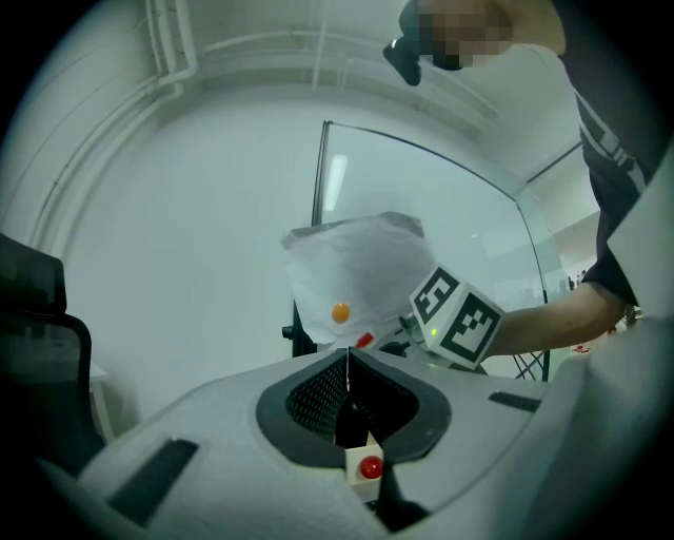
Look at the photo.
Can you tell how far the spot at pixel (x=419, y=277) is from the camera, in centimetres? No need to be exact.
31 cm

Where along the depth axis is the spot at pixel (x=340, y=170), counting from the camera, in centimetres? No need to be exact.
36 cm

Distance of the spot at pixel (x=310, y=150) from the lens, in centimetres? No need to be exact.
37 cm

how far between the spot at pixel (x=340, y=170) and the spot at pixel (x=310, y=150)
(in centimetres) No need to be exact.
11 cm

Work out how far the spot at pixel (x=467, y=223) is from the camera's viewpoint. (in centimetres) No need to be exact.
42 cm

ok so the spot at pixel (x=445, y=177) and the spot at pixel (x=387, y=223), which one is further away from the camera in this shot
the spot at pixel (x=445, y=177)

